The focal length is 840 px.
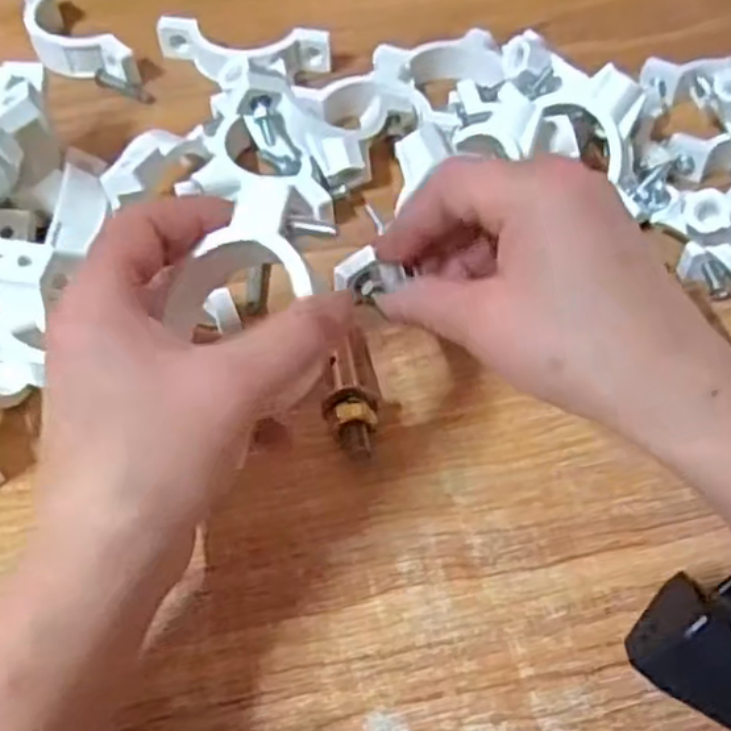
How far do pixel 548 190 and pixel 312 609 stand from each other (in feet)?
0.511

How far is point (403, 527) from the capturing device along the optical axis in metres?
0.303

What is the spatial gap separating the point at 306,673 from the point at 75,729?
86 mm

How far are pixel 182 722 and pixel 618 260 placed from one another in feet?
0.637

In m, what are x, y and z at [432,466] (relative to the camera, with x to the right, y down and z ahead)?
(0.027, 0.041, 0.319)

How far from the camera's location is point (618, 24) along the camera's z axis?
514 mm

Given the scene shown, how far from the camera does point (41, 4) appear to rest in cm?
48.9

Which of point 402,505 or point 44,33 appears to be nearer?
point 402,505

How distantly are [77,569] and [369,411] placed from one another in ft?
0.454

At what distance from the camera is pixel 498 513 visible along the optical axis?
0.304 meters

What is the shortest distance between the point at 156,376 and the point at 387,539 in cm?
11.2

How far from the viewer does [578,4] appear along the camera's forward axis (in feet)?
1.727

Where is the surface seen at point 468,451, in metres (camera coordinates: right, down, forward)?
(0.041, 0.035, 0.323)

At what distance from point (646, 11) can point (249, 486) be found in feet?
1.265

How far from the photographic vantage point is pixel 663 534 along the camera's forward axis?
0.296m

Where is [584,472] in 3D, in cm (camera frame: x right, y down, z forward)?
(8.4, 4.2, 31.2)

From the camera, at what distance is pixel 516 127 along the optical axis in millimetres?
379

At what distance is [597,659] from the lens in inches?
10.51

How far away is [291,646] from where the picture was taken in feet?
0.901
